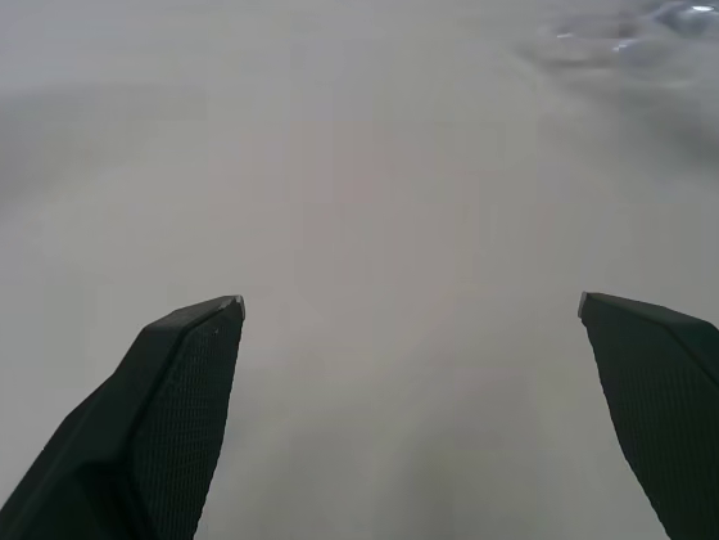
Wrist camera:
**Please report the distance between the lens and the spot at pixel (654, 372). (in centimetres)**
about 7.6 centimetres

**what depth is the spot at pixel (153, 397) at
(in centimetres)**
about 6.4 centimetres

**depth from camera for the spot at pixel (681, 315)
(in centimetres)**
about 7.9 centimetres

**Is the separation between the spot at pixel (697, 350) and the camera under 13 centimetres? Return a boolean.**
true

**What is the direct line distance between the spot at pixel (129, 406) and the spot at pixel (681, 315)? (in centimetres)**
about 8.1 centimetres

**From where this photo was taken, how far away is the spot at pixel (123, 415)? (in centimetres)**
about 6.1 centimetres

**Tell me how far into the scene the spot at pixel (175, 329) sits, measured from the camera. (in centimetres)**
about 7.5 centimetres

